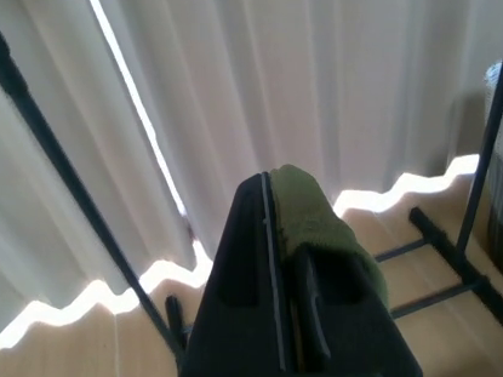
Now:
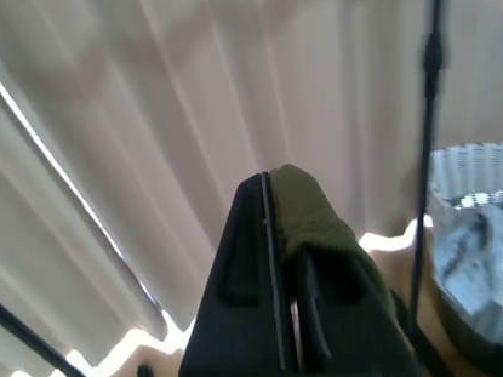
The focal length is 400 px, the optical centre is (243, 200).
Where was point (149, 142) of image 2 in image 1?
[211, 23]
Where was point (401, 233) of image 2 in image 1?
[442, 173]
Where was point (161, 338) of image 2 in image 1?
[191, 269]
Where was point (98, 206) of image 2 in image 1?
[148, 97]
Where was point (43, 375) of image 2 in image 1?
[64, 302]
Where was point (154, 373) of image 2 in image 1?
[182, 307]
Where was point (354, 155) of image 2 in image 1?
[408, 73]
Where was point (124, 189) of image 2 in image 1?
[175, 84]
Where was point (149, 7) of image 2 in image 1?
out of view
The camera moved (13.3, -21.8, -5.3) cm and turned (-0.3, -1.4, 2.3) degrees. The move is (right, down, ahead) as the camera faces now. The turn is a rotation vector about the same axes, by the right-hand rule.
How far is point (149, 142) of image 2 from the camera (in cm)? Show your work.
Same point in image 1: (211, 23)
Lens distortion: small
With the camera's turn undone = (211, 23) rotated by (0.3, 1.4, -2.3) degrees = (214, 22)
Shift in y = 22 - 142 = -120 px
Pixels from centre = 22 - 200 = -178 px
Depth = (focal length · move down - pixels from centre · move ahead) / shift = (400 · (-21.8) - (-178) · (-5.3)) / (-120) = (-8720 - 943.4) / (-120) = -9663.4 / (-120) = 80.5 cm
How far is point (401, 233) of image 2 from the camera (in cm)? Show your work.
Same point in image 1: (442, 173)
Lens distortion: small
With the camera's turn undone = (442, 173) rotated by (0.3, 1.4, -2.3) degrees = (453, 162)
Shift in y = 162 - 233 = -71 px
Pixels from centre = 162 - 200 = -38 px
Depth = (focal length · move down - pixels from centre · move ahead) / shift = (400 · (-21.8) - (-38) · (-5.3)) / (-71) = (-8720 - 201.4) / (-71) = -8921.4 / (-71) = 125.7 cm
